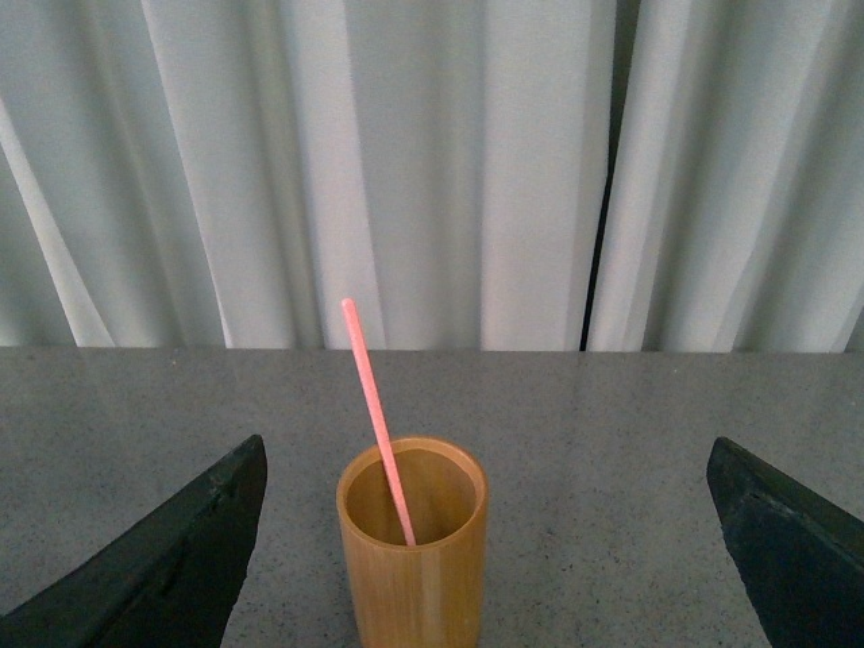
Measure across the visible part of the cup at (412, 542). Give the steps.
Physical size ≈ 7.3 cm
Edge pixels: (343, 542), (483, 542)
Size in pixels = 483 - 343 = 140 px
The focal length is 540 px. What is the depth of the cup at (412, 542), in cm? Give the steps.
Distance from the camera = focal length * physical size / size in pixels = 540 * 7.3 / 140 = 28.2 cm
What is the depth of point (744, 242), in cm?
58.1
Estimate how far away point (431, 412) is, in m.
0.550
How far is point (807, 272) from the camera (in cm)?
62.5
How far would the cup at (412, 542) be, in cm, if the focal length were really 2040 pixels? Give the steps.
Distance from the camera = focal length * physical size / size in pixels = 2040 * 7.3 / 140 = 106.4 cm
